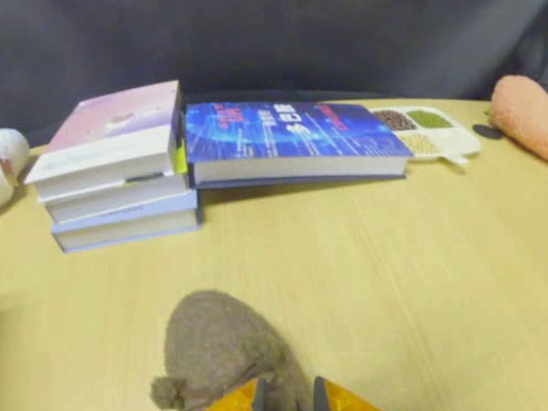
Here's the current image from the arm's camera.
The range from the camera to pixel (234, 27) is 0.68 m.
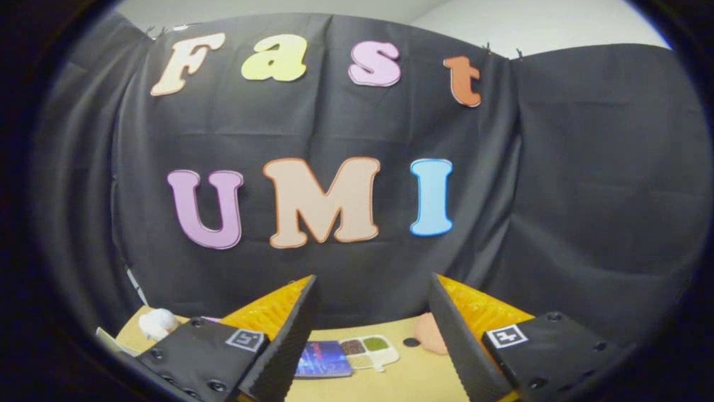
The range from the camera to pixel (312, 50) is 0.69 m.
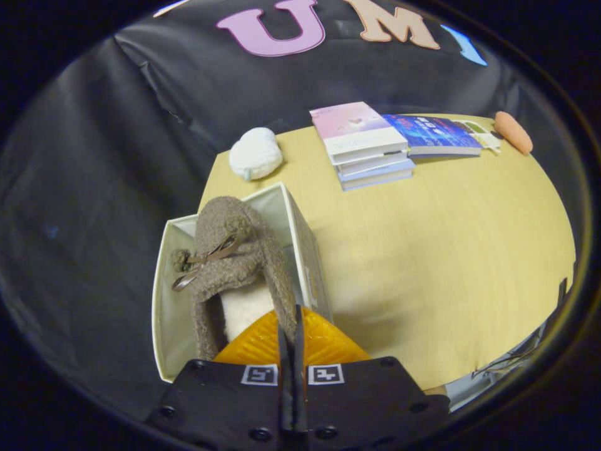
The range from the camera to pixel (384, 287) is 0.31 m.
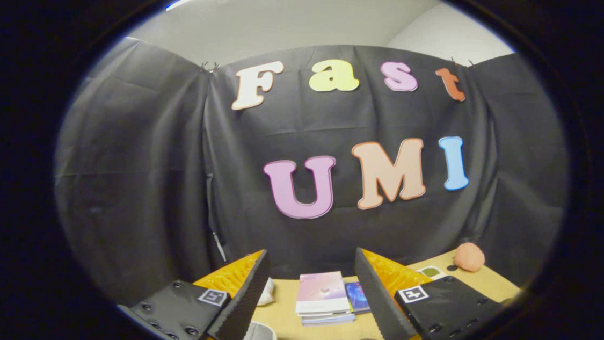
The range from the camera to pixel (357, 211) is 0.77 m.
